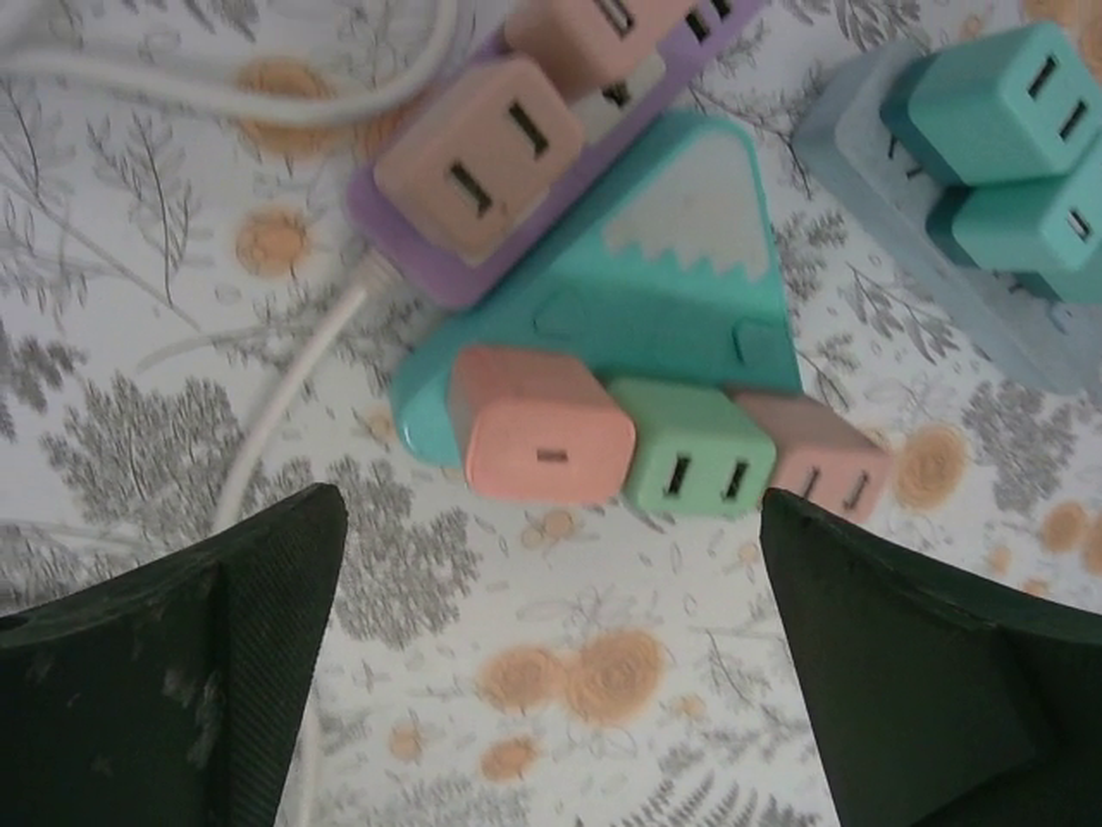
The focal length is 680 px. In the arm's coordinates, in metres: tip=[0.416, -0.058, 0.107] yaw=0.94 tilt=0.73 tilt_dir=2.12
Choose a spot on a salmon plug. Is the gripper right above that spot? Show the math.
Salmon plug: pixel (543, 448)
Where the gripper would land: (525, 474)
Error right in the image: about 0.004 m
Error up in the image: about 0.007 m
Image right, in the arm's axes = (cos(yaw), sin(yaw)) = (cos(0.94), sin(0.94)) = (0.590, 0.808)
Image up, in the arm's axes = (-sin(yaw), cos(yaw)) = (-0.808, 0.590)
Move = error right * image right + error up * image up = 0.004 * (0.590, 0.808) + 0.007 * (-0.808, 0.590) = (-0.003, 0.007) m
Target = tip + move = (0.416, -0.058) + (-0.003, 0.007) = (0.413, -0.051) m
Distance to move = sqrt((-0.003)^2 + 0.007^2) = 0.008 m
Lined up (within 0.02 m)? 0.008 < 0.02, so yes
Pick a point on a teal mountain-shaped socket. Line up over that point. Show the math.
Teal mountain-shaped socket: pixel (663, 285)
Where the gripper would land: (525, 474)
Error right in the image: about 0.052 m
Error up in the image: about 0.046 m
Image right, in the arm's axes = (cos(yaw), sin(yaw)) = (cos(0.94), sin(0.94)) = (0.590, 0.808)
Image up, in the arm's axes = (-sin(yaw), cos(yaw)) = (-0.808, 0.590)
Move = error right * image right + error up * image up = 0.052 * (0.590, 0.808) + 0.046 * (-0.808, 0.590) = (-0.006, 0.069) m
Target = tip + move = (0.416, -0.058) + (-0.006, 0.069) = (0.410, 0.011) m
Distance to move = sqrt((-0.006)^2 + 0.069^2) = 0.069 m
Lined up already (within 0.02 m)? 0.069 >= 0.02, so no
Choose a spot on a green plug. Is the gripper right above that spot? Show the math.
Green plug: pixel (698, 452)
Where the gripper would land: (525, 474)
Error right in the image: about 0.044 m
Error up in the image: about 0.004 m
Image right, in the arm's axes = (cos(yaw), sin(yaw)) = (cos(0.94), sin(0.94)) = (0.590, 0.808)
Image up, in the arm's axes = (-sin(yaw), cos(yaw)) = (-0.808, 0.590)
Move = error right * image right + error up * image up = 0.044 * (0.590, 0.808) + 0.004 * (-0.808, 0.590) = (0.023, 0.038) m
Target = tip + move = (0.416, -0.058) + (0.023, 0.038) = (0.439, -0.020) m
Distance to move = sqrt(0.023^2 + 0.038^2) = 0.044 m
Lined up (within 0.02 m)? 0.044 >= 0.02, so no
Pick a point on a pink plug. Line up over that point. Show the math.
Pink plug: pixel (818, 467)
Where the gripper would land: (525, 474)
Error right in the image: about 0.084 m
Error up in the image: about -0.004 m
Image right, in the arm's axes = (cos(yaw), sin(yaw)) = (cos(0.94), sin(0.94)) = (0.590, 0.808)
Image up, in the arm's axes = (-sin(yaw), cos(yaw)) = (-0.808, 0.590)
Move = error right * image right + error up * image up = 0.084 * (0.590, 0.808) + (-0.004) * (-0.808, 0.590) = (0.053, 0.066) m
Target = tip + move = (0.416, -0.058) + (0.053, 0.066) = (0.469, 0.008) m
Distance to move = sqrt(0.053^2 + 0.066^2) = 0.085 m
Lined up already (within 0.02 m)? 0.085 >= 0.02, so no
